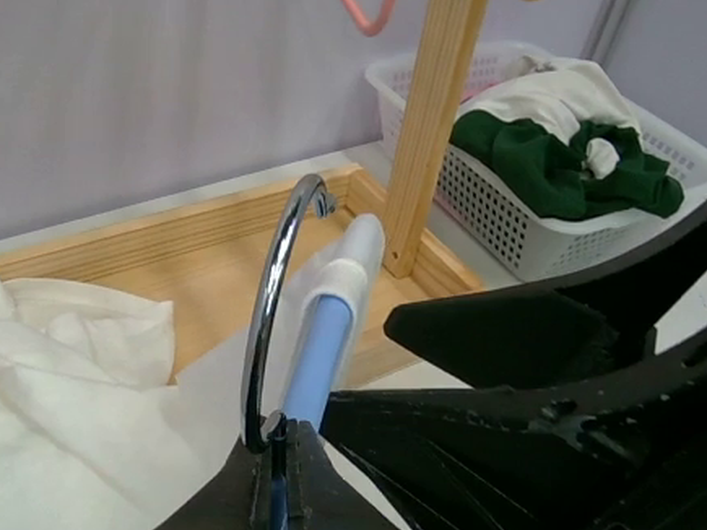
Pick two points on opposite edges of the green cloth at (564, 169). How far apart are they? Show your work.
Physical size ≈ 17.9 cm
Endpoints: (477, 160), (676, 181)
Size in pixels = √((676 - 477)² + (181 - 160)²) = 200 px
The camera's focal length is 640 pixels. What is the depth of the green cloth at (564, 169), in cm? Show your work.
Depth = focal length × physical size / size in pixels = 640 × 17.9 / 200 = 57.3 cm
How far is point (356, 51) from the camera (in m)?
0.723
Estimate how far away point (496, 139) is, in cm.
59.3
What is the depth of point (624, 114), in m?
0.671
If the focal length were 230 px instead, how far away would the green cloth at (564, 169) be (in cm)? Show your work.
Depth = focal length × physical size / size in pixels = 230 × 17.9 / 200 = 20.6 cm
